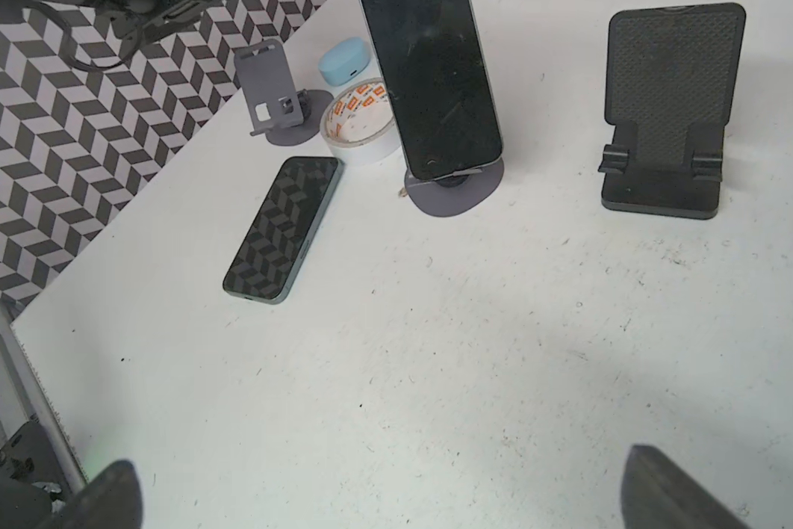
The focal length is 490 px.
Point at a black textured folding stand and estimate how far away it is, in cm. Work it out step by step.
Location: (670, 81)
Edge pixels: (657, 214), (679, 6)
Span in the image = √((679 − 657)² + (214 − 6)²) = 209 px
Real span ≈ 12.4 cm
Depth = focal length × real span / span in the image = 490 × 12.4 / 209 = 29.1 cm
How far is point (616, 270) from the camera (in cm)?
32.8
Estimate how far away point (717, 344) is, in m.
0.281
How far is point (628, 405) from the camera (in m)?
0.279
